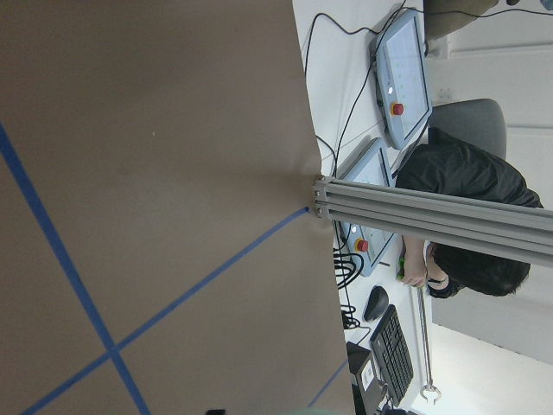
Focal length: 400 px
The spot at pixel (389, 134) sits 102.8cm from the camera.
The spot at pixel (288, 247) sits 62.4cm from the camera.
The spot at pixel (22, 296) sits 35.2cm from the camera.
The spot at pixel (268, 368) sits 64.2cm from the camera.
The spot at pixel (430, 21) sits 114.9cm from the camera.
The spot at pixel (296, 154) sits 60.1cm from the camera.
